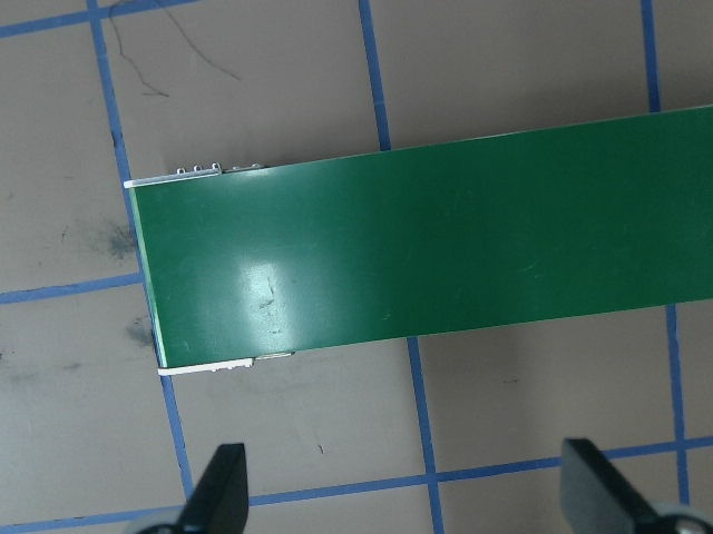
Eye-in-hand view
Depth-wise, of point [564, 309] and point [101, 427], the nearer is point [564, 309].
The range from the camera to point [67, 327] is 49.5 cm.
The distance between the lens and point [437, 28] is 45.5 cm.
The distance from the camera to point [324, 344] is 41.9 cm.
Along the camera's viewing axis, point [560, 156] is 40.1 cm out.
